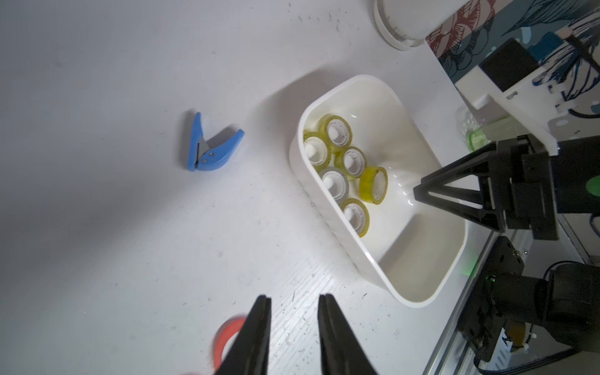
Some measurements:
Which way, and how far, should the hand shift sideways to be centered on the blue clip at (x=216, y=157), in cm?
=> 8.4 cm to the left
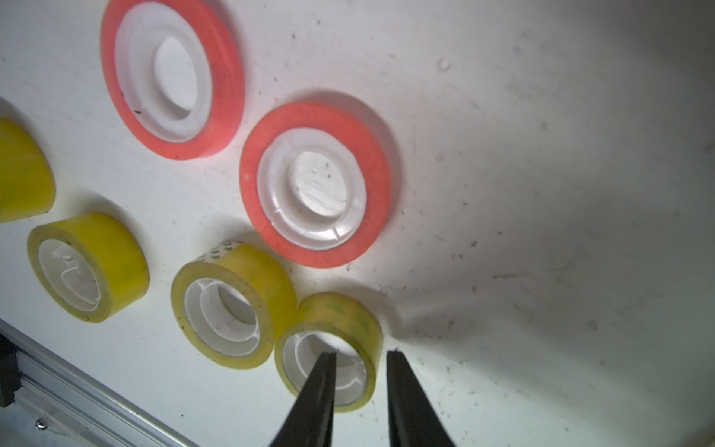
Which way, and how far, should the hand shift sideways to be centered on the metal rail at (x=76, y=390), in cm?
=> 21.1 cm to the left
